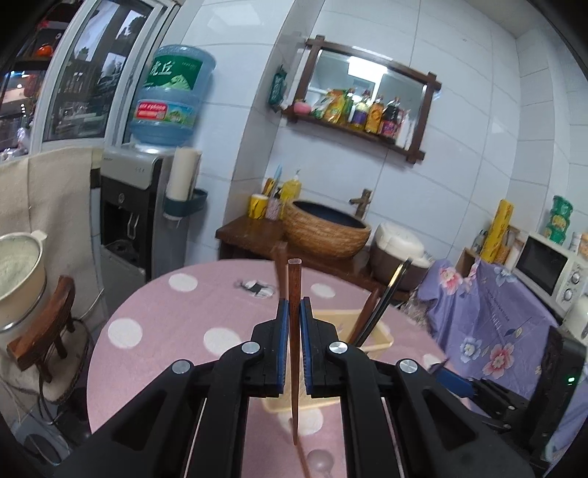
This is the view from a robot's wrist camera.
From the look of it, the spot at column 158, row 178 is 59.7 cm from the camera.
From where the picture was taken, the spot at column 202, row 137 is about 77.8 cm away.
Given the spot at column 348, row 113 and the spot at column 443, row 338, the farther one from the lens is the spot at column 348, row 113.
The direct distance between the spot at column 443, row 338 and the spot at column 348, row 113 works out to 109.5 cm.
